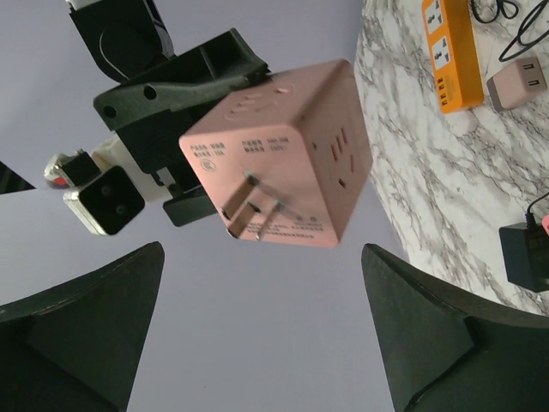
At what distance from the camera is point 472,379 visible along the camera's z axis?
0.220ft

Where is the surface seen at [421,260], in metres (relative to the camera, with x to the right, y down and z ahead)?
(0.304, 0.106, 0.705)

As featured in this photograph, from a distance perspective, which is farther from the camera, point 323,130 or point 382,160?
point 382,160

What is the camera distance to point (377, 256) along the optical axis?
129mm

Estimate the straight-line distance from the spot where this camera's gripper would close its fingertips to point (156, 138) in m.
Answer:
0.130

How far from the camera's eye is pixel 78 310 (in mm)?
87

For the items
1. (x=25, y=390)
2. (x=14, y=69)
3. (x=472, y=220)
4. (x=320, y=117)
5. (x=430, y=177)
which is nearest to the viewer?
(x=25, y=390)

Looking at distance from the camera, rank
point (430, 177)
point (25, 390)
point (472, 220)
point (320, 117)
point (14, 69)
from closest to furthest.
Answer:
point (25, 390) < point (320, 117) < point (472, 220) < point (430, 177) < point (14, 69)

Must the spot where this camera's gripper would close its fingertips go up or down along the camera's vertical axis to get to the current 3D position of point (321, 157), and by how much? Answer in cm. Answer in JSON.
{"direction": "up", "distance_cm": 3.7}

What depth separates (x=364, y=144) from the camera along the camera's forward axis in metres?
0.153

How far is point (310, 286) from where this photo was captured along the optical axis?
765 millimetres

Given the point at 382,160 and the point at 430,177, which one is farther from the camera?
the point at 382,160

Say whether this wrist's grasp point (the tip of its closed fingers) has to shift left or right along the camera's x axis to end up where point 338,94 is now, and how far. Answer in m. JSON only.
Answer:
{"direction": "right", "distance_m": 0.030}

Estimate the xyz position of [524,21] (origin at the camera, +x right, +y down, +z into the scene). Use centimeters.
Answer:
(25.7, -19.6, 34.6)

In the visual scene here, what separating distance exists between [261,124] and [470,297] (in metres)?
0.082

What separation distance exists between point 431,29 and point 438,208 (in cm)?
29.1

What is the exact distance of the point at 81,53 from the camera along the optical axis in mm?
683

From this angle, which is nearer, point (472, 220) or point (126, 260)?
point (126, 260)

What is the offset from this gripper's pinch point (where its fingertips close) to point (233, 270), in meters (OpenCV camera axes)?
(-0.096, 0.124, 0.643)

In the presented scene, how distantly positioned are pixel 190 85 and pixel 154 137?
6.6 cm

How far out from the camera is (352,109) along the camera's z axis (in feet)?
0.461

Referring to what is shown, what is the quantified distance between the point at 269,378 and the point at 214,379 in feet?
0.365

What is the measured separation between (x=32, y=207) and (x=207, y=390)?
0.621m

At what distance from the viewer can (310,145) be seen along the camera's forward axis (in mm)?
111

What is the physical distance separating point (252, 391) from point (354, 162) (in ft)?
2.084

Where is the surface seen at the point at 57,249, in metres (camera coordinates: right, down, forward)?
(-0.516, 0.092, 0.780)

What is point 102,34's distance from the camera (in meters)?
0.254
